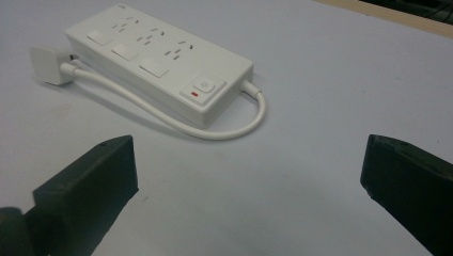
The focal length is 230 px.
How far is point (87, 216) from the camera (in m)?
0.063
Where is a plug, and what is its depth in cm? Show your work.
Location: (49, 57)
Opposite edges: (52, 47), (52, 83)
Size in pixels = 83 - 47 = 36 px
True size ≈ 3.7 cm
Distance = focal length · true size / size in pixels = 230 · 3.7 / 36 = 23.6 cm
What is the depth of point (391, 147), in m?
0.076
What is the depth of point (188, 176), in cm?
19.2
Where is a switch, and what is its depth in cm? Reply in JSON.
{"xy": [120, 49], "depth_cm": 25.0}
